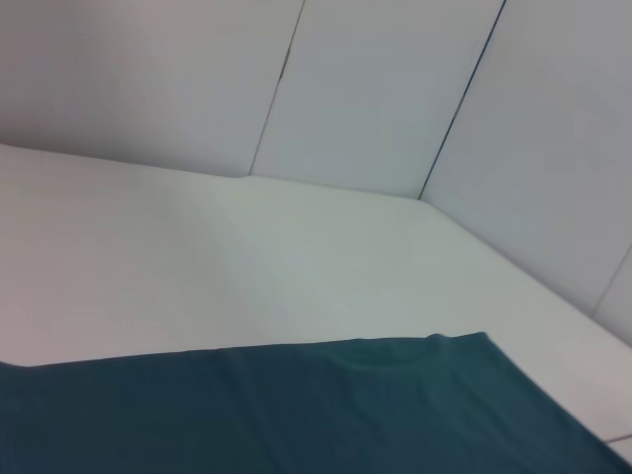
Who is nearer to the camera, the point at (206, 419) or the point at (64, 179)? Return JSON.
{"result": "point at (206, 419)"}

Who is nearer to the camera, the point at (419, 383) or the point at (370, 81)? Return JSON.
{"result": "point at (419, 383)"}

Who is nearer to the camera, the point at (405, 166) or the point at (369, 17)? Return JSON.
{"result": "point at (369, 17)"}

